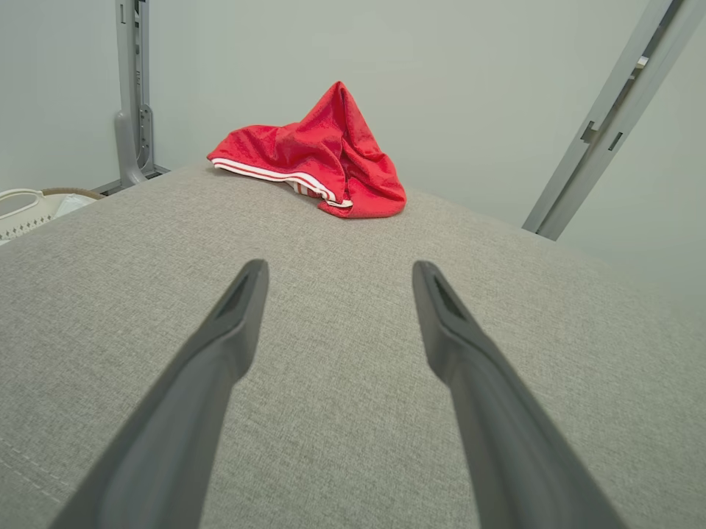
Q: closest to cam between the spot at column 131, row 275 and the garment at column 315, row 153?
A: spot at column 131, row 275
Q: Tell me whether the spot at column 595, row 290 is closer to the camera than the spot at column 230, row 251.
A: nope
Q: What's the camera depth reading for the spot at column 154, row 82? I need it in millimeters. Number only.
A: 845
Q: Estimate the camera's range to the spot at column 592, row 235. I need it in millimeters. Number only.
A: 766
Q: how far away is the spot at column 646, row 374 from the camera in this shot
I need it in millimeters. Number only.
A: 296
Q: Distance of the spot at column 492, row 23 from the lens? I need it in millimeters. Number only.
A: 627
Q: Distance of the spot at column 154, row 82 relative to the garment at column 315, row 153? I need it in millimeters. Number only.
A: 721
